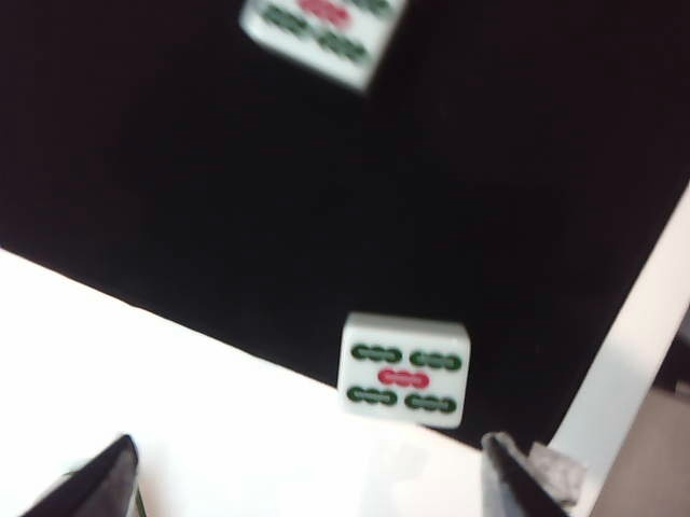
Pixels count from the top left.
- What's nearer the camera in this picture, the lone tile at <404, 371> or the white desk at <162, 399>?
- the lone tile
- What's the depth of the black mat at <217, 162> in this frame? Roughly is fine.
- ~0.19 meters
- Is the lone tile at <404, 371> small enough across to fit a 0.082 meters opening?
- yes
